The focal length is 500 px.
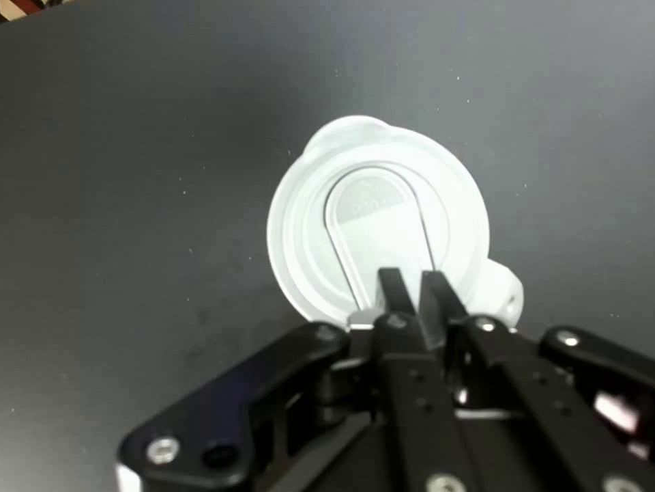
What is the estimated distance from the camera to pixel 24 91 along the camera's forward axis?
46.9cm

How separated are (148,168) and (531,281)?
350mm

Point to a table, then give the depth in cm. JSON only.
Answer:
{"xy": [88, 205], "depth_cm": 45.2}

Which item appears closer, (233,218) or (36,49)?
(233,218)

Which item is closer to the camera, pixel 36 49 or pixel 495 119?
pixel 495 119

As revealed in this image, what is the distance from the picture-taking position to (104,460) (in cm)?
42.6

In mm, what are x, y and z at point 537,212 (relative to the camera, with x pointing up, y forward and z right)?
(29, 429, 179)

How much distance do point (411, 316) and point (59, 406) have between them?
0.41m

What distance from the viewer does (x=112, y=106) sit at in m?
0.46

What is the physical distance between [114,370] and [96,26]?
0.32 meters

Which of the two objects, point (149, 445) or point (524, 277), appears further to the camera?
point (524, 277)

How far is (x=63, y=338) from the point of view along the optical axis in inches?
17.32

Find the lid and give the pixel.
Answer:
[374, 219]

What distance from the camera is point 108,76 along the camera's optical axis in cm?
46.5

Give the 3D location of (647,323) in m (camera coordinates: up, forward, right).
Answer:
(-0.064, 0.413, 0.263)

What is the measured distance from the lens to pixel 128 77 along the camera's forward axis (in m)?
0.46

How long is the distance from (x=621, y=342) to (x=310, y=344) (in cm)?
38.9

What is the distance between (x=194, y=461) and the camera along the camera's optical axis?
3.24 inches

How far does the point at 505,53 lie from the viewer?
447 millimetres
